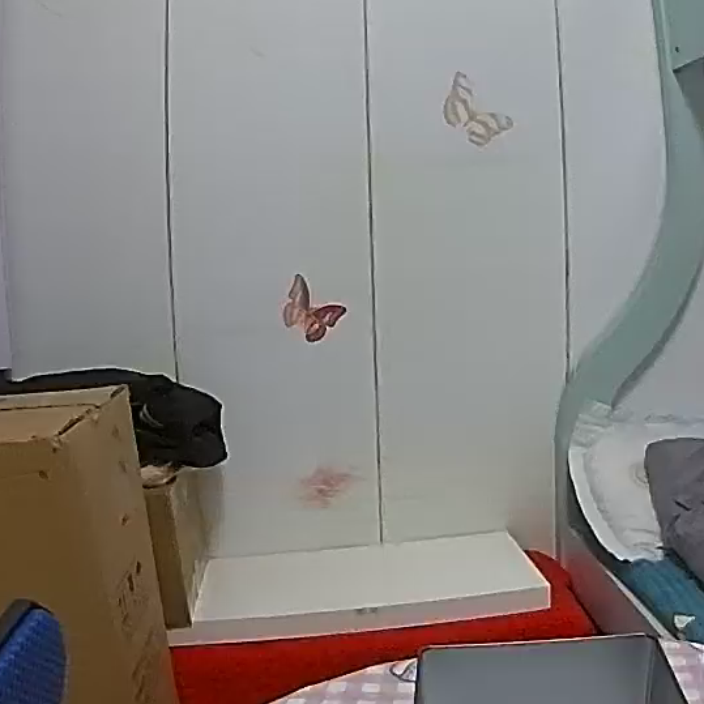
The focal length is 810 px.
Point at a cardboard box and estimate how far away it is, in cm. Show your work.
Position in the image: (169, 490)
Endpoints: (170, 465), (188, 625)
Apparent size = √((188 − 170)² + (625 − 465)²) = 161 px
Physical size ≈ 27.5 cm
Distance = focal length × physical size / apparent size = 810 × 27.5 / 161 = 138.4 cm
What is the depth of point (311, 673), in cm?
129.0
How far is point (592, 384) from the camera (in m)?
1.62
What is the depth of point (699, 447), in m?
1.42
